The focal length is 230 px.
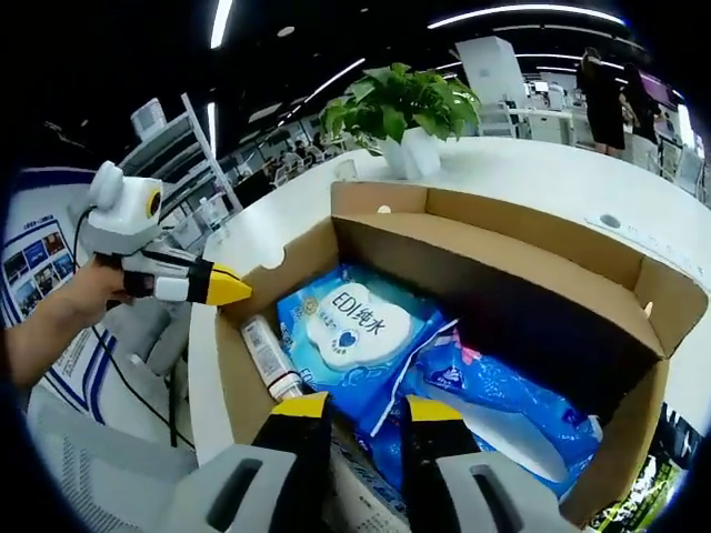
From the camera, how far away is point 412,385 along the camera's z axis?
0.412ft

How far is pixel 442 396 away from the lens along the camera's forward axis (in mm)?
118

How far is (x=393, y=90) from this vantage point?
13.94 inches

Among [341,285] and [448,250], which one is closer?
[448,250]

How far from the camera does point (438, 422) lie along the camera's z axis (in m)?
0.08

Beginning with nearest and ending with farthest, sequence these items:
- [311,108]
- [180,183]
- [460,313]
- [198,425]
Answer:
[460,313] → [198,425] → [180,183] → [311,108]

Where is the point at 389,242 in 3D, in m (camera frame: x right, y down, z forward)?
(0.018, -0.033, 0.176)

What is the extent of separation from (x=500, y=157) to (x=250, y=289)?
0.67 metres

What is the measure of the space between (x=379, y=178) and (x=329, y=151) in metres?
4.82

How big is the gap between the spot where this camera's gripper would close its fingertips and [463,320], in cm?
6.5

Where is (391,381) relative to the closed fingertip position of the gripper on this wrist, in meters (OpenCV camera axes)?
(0.004, 0.001, 0.002)

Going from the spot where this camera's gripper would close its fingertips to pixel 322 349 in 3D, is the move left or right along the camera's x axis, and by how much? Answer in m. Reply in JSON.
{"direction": "left", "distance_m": 0.046}

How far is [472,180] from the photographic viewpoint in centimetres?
42.3

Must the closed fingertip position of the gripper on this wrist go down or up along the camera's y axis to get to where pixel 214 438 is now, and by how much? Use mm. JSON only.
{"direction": "down", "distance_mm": 110}

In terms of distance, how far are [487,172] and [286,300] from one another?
0.49 metres

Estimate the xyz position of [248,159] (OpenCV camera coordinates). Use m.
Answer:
(-2.936, -3.179, 4.738)

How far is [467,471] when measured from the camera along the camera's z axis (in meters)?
0.05

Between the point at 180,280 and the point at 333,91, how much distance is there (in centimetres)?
658.0

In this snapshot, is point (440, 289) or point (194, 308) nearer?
point (440, 289)

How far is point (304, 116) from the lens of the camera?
469.6cm

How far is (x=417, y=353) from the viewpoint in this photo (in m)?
0.14

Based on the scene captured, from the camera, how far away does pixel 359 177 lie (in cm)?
71.3

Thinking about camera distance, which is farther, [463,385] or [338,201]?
[338,201]

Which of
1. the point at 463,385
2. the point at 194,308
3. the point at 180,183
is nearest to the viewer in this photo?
the point at 463,385

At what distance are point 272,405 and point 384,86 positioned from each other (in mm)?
543

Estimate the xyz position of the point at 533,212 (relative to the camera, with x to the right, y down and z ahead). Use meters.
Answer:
(0.177, -0.077, 0.193)

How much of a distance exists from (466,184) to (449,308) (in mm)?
372
